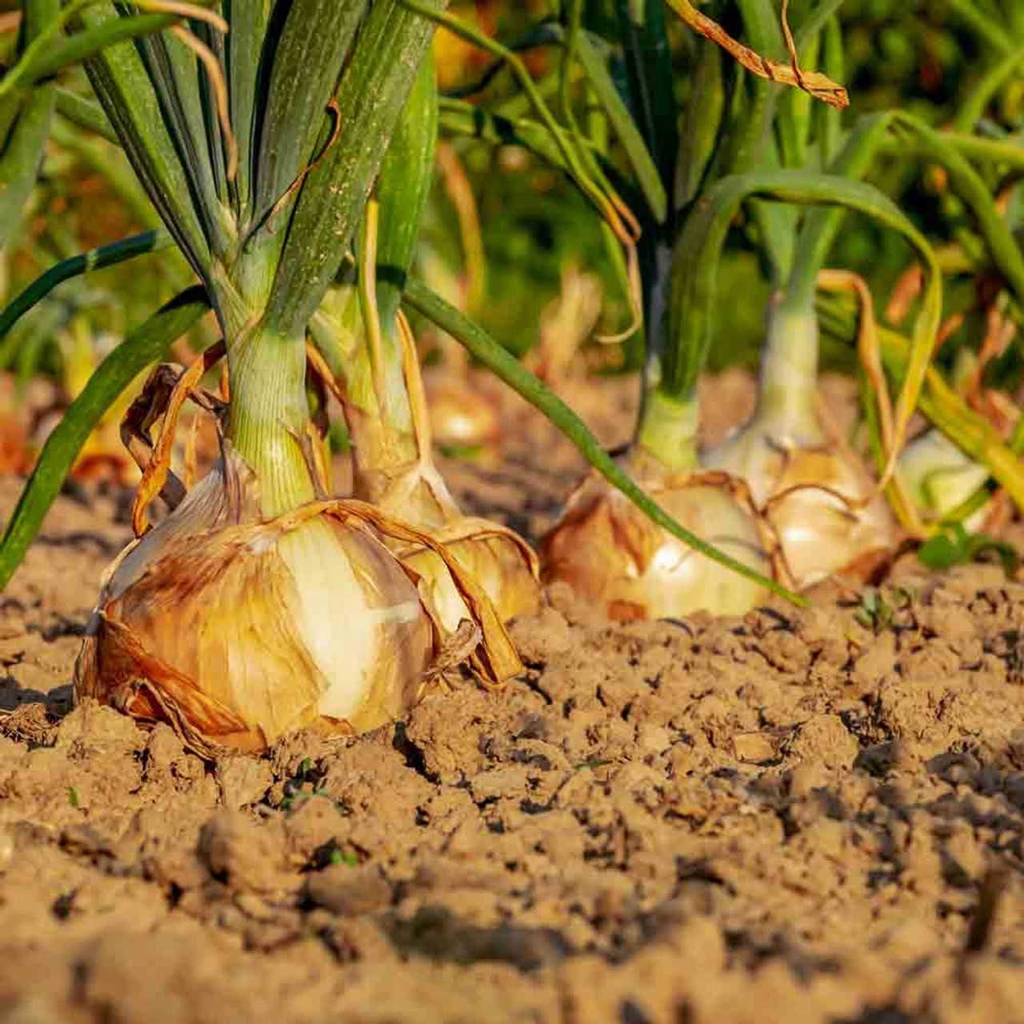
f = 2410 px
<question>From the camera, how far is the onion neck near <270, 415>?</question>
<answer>600 mm.</answer>
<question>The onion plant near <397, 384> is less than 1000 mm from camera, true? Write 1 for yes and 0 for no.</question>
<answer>1</answer>
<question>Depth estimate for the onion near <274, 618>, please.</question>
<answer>578 mm.</answer>
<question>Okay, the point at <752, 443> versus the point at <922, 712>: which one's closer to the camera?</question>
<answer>The point at <922, 712>.</answer>
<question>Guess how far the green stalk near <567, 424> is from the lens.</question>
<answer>630 mm.</answer>
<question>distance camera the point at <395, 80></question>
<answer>579 mm.</answer>
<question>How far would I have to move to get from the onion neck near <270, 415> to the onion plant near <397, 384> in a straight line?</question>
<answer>72 mm.</answer>
